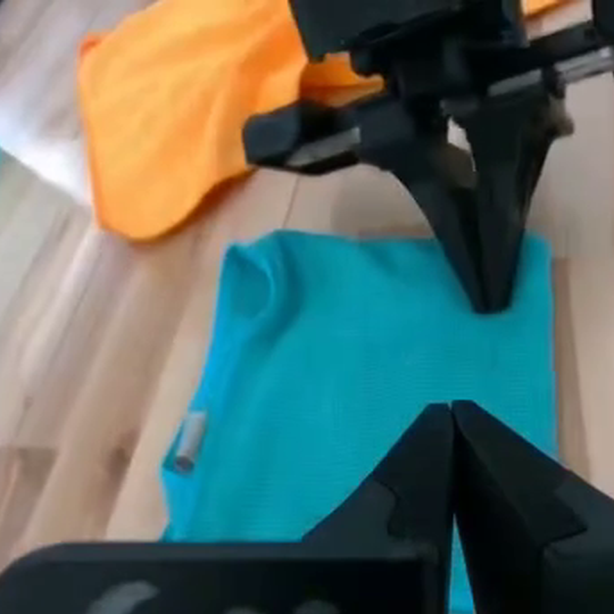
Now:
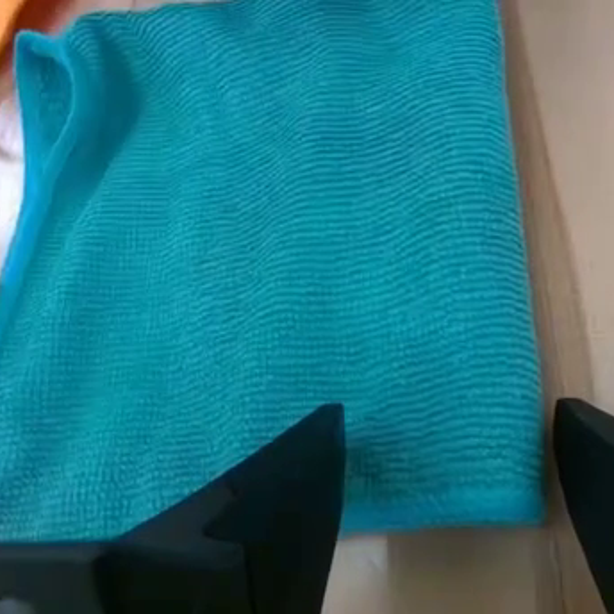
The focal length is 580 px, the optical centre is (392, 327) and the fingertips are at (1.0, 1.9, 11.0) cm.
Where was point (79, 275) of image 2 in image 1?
[257, 413]
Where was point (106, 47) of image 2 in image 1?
[287, 256]
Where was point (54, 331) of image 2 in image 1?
[247, 452]
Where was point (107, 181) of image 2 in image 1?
[282, 349]
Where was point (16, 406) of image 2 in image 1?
[222, 501]
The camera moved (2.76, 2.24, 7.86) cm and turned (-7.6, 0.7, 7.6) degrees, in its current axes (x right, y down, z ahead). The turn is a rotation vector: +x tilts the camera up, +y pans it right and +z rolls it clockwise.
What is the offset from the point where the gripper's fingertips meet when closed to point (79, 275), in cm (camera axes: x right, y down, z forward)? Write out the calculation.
In image 1: (257, 413)
Lens distortion: small
With the camera's turn undone = (257, 413) rotated by (7.6, -0.7, -7.6) degrees = (259, 353)
Shift in x = 259 - 79 = 180 px
Pixels from centre = 259 - 392 = -133 px
Depth = (focal length × move right - pixels from centre × move ahead) / shift = (580 × 2.76 - (-133) × 7.86) / 180 = (1600.8 - (-1045.38)) / 180 = 2646.18 / 180 = 14.7 cm
Right of the camera = (x - centre x) × depth / focal length = (79 - 392) × 14.7 / 580 = -7.9 cm
Down from the camera = (y - centre y) × depth / focal length = (275 - 327) × 14.7 / 580 = -1.3 cm
From the fingertips = (right, down, depth) - fingertips = (-7.9, -1.3, 14.7) - (1.0, 1.9, 11.0) = (-8.9, -3.2, 3.7) cm
Between the fingers? no
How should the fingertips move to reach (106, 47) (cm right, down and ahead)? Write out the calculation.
In image 1: (287, 256)
Lens distortion: small
With the camera's turn undone = (287, 256) rotated by (7.6, -0.7, -7.6) degrees = (263, 192)
Shift in x = 263 - 106 = 157 px
Pixels from centre = 263 - 392 = -129 px
Depth = (focal length × move right - pixels from centre × move ahead) / shift = (580 × 2.76 - (-129) × 7.86) / 157 = (1600.8 - (-1013.94)) / 157 = 2614.74 / 157 = 16.7 cm
Right of the camera = (x - centre x) × depth / focal length = (106 - 392) × 16.7 / 580 = -8.2 cm
Down from the camera = (y - centre y) × depth / focal length = (47 - 327) × 16.7 / 580 = -8.1 cm
From the fingertips = (right, down, depth) - fingertips = (-8.2, -8.1, 16.7) - (1.0, 1.9, 11.0) = (-9.2, -10.0, 5.7) cm
Between the fingers? no
